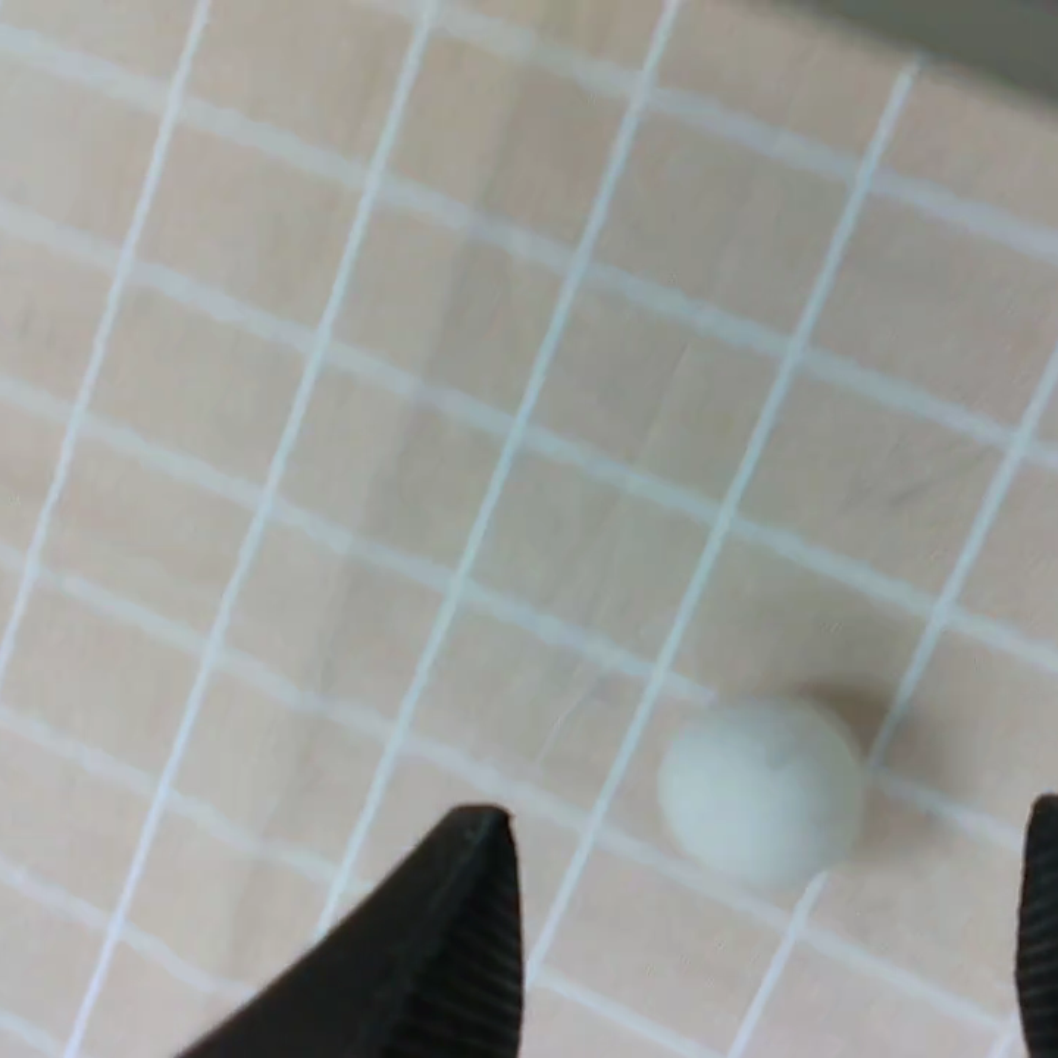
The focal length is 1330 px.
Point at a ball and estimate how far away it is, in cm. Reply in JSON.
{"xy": [758, 776], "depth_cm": 24.9}
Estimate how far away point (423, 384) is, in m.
0.282
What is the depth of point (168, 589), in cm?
30.2
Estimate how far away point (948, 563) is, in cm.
26.5
